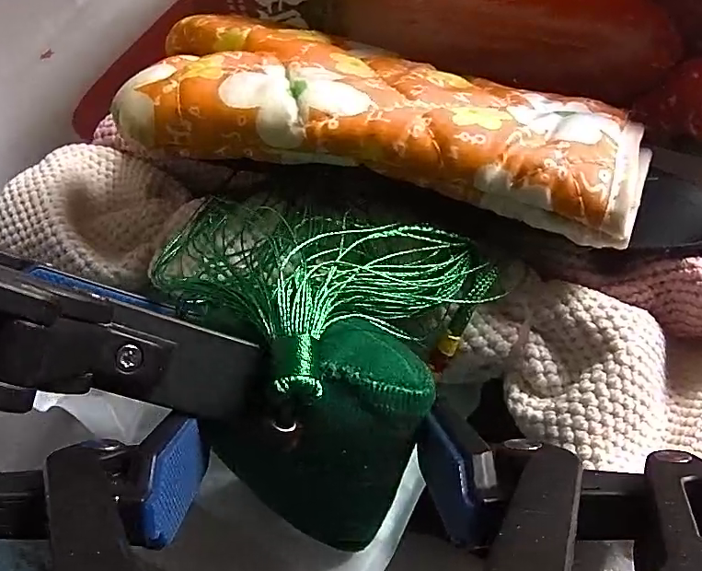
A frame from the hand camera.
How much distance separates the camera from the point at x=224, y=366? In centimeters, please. 14.6
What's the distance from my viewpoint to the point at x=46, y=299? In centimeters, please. 9.8
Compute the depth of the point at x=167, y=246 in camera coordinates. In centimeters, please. 21.0
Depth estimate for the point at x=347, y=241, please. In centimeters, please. 18.7
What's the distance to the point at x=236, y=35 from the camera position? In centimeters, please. 25.1
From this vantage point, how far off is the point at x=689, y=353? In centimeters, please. 19.5
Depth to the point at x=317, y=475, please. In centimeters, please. 15.8
